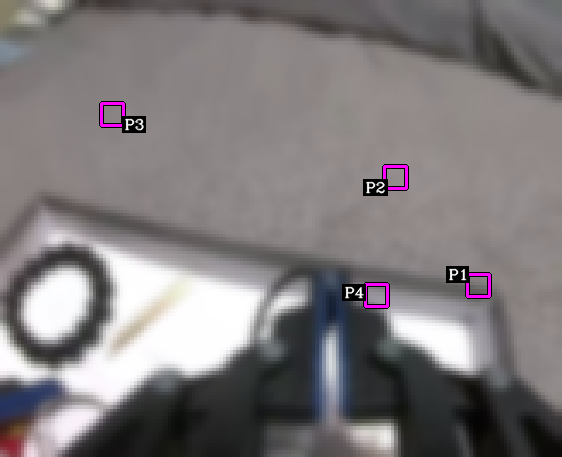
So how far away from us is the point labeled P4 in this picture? 16.8 centimeters
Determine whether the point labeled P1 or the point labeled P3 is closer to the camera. The point labeled P1
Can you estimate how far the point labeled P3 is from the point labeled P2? 28.9 centimeters
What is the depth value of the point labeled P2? 25.1 centimeters
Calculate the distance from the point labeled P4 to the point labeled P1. 5.2 centimeters
